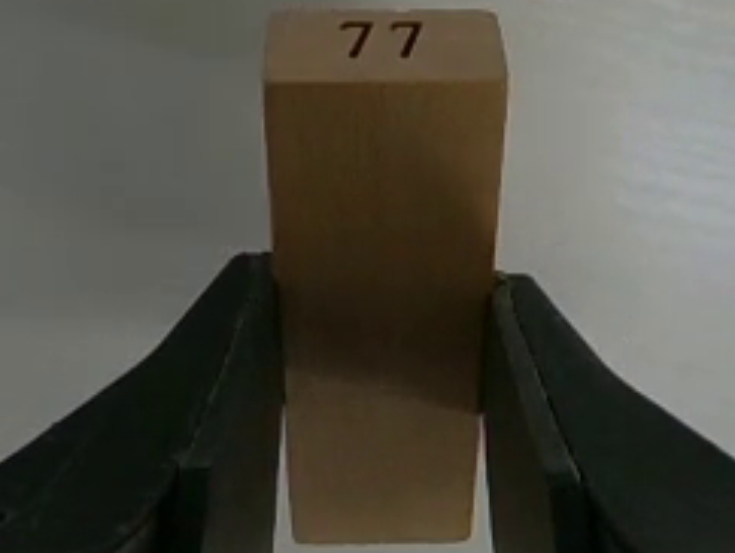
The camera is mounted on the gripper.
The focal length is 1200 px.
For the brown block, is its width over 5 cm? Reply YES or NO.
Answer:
NO.
